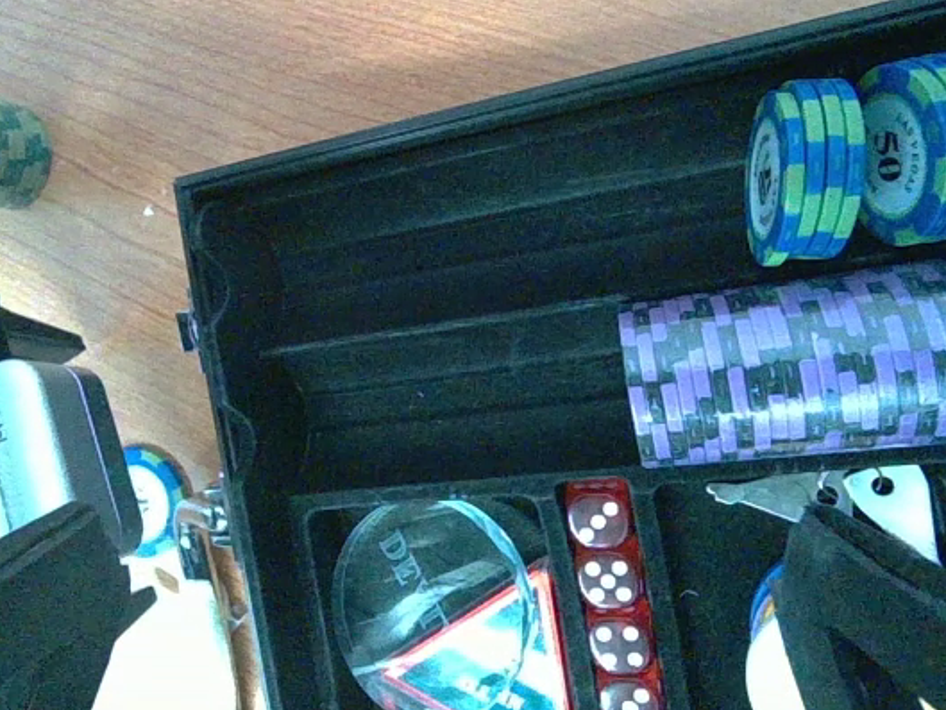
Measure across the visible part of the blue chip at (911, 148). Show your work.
Physical span ≈ 3.9 cm
Endpoints: (911, 63), (913, 244)
Apparent span = √((913 − 911)² + (244 − 63)²) = 181 px
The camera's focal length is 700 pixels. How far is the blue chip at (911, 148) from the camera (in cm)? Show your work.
Distance = focal length × physical span ÷ apparent span = 700 × 3.9 ÷ 181 = 15.1 cm
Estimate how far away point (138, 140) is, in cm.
24.3
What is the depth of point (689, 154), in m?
0.183
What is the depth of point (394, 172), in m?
0.194
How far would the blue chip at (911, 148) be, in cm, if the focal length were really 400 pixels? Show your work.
Distance = focal length × physical span ÷ apparent span = 400 × 3.9 ÷ 181 = 8.6 cm
